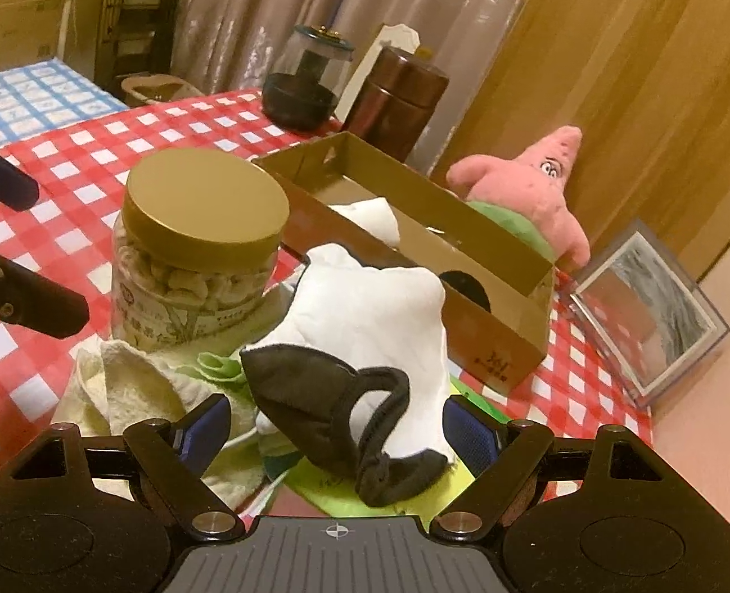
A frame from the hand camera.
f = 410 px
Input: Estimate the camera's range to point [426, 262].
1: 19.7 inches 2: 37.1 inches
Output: 1
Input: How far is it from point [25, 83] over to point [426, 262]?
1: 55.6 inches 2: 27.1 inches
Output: 1
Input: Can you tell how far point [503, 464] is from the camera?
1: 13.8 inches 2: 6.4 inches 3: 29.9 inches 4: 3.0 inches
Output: 4
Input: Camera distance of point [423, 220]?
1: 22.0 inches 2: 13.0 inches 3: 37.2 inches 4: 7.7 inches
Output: 1
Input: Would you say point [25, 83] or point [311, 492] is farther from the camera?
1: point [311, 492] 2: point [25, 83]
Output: 2
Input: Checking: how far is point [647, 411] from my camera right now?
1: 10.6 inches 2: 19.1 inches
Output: 2
